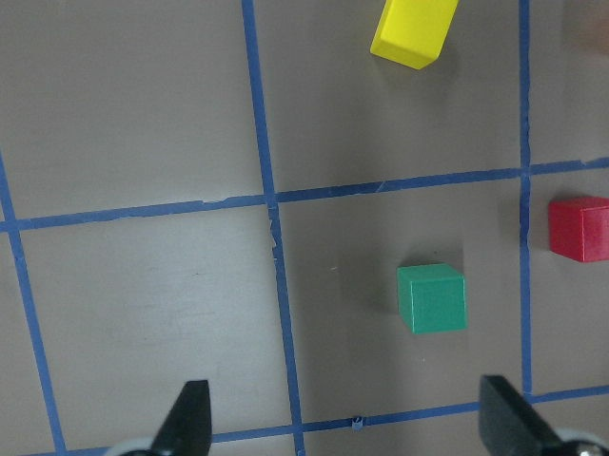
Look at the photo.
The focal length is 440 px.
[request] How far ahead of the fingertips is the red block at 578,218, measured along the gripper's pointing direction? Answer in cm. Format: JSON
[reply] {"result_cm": 23.0}
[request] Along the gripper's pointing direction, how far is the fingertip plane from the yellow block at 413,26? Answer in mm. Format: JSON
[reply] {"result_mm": 207}
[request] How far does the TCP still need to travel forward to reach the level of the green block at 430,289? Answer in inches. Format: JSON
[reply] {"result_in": 8.6}
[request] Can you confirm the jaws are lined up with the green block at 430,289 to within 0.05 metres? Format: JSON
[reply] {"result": false}
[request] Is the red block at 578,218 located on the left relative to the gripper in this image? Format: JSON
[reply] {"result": false}
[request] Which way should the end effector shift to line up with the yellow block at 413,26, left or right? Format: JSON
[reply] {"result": "right"}
